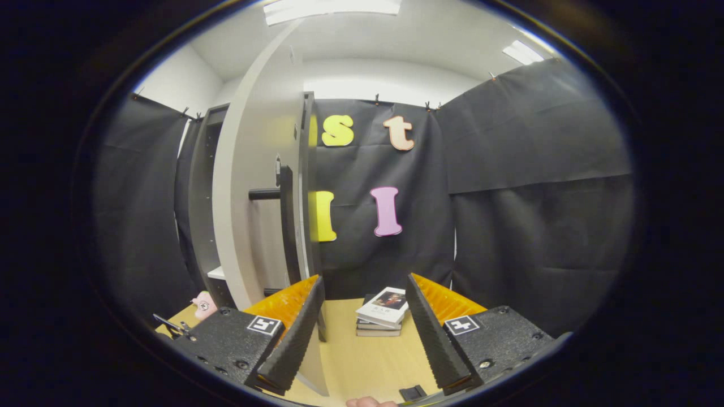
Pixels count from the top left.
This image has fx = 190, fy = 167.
is the point at (314, 74) more distant from the lens than the point at (227, 263)
Write 1 for yes and 0 for no. Answer: 1
What's the depth of the point at (430, 179) in this frame? Roughly is fine. Answer in a sentence. Answer: The range from the camera to the point at (430, 179) is 99 centimetres.
Looking at this photo, is the point at (336, 322) or the point at (412, 262) farther from where the picture was taken? Answer in a sentence. Answer: Out of the point at (336, 322) and the point at (412, 262), the one further from the camera is the point at (412, 262).
Give me the direct distance from the point at (314, 74) to the point at (227, 263). Roughly is fine. Answer in a sentence. Answer: The distance separating the point at (314, 74) and the point at (227, 263) is roughly 151 centimetres.
Please determine how far apart the point at (430, 179) and the point at (412, 262) are. Roughly is fine. Answer in a sentence. Answer: The segment joining the point at (430, 179) and the point at (412, 262) has a length of 56 centimetres.
